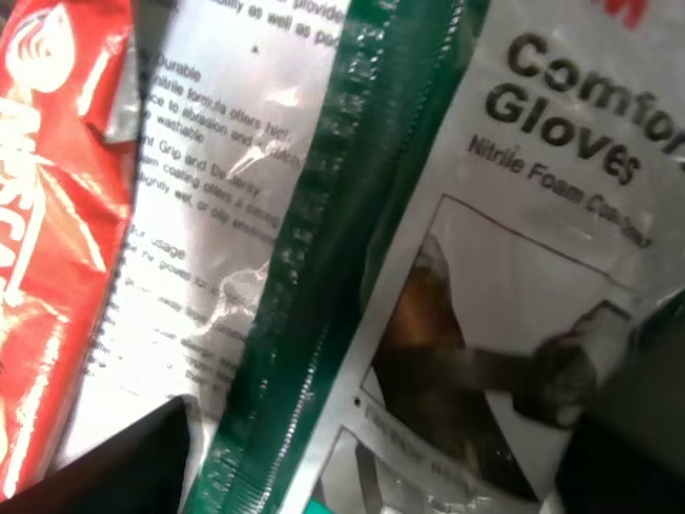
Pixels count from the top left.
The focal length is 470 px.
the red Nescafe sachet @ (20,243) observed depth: 0.091 meters
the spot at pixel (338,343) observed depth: 0.085 meters
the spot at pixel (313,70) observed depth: 0.082 meters
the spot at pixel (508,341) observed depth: 0.078 meters
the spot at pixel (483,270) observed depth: 0.078 meters
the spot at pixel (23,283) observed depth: 0.093 meters
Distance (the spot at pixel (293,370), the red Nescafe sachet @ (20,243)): 0.057 meters
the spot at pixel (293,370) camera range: 0.089 meters
